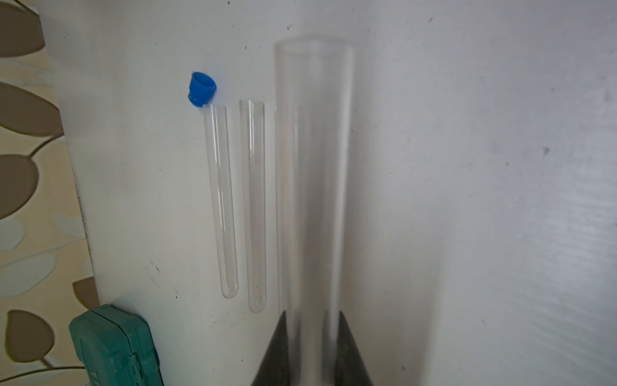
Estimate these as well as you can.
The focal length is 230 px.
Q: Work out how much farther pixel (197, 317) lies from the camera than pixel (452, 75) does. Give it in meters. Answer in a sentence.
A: Pixel (197, 317) sits 0.158 metres further back.
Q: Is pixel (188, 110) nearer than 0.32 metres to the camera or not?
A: Yes.
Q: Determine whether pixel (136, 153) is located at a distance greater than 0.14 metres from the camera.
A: Yes.
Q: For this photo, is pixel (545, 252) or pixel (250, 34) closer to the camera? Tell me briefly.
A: Pixel (545, 252), it seems.
